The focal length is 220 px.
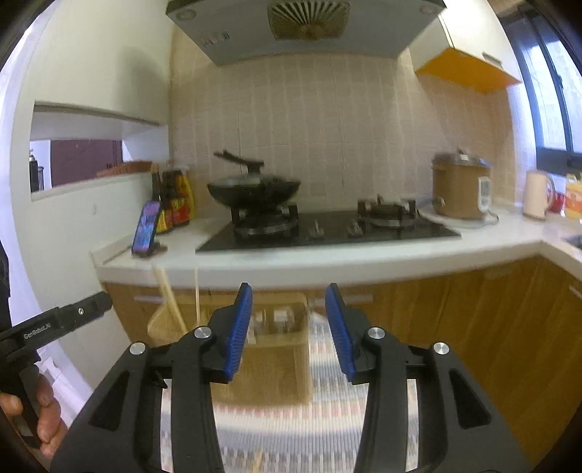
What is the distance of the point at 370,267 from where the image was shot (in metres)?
0.43

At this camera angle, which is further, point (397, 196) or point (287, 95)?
point (397, 196)

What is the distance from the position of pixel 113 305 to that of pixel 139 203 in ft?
1.34

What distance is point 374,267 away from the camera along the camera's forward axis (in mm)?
432

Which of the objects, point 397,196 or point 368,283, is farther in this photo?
point 397,196

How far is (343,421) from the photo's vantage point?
8.32 inches

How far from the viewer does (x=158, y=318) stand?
0.774ft

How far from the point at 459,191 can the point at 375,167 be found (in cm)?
40.8

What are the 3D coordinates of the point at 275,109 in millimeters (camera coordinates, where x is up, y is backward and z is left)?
(568, -884, 64)

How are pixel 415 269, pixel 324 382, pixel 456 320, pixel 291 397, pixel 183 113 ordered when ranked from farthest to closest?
1. pixel 183 113
2. pixel 456 320
3. pixel 415 269
4. pixel 324 382
5. pixel 291 397

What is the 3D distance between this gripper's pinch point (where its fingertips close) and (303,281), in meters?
0.33

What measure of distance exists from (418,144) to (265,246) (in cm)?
89.1

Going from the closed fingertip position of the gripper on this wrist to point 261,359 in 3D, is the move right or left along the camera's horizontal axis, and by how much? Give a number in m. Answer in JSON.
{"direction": "left", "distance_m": 0.030}

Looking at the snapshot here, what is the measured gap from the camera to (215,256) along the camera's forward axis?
516 millimetres

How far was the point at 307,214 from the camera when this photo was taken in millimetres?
863

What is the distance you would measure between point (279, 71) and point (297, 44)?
160 mm

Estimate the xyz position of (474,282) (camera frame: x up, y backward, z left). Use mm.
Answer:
(-125, -451, -510)

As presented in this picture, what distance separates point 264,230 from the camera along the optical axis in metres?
0.67

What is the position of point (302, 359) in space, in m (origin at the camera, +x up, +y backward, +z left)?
(-0.129, -0.211, -0.013)

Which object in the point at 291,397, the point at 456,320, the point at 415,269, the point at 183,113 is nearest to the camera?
the point at 291,397

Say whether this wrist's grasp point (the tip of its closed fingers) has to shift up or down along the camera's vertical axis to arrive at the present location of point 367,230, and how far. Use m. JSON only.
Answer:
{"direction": "up", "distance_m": 0.054}

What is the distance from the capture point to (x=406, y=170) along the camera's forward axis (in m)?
0.93

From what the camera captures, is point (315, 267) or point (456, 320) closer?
point (315, 267)

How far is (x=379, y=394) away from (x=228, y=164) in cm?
104.3

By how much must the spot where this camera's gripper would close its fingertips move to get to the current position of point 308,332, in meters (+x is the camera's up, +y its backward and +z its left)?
(-0.057, -0.077, -0.017)

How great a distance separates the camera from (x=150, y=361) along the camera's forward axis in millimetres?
62
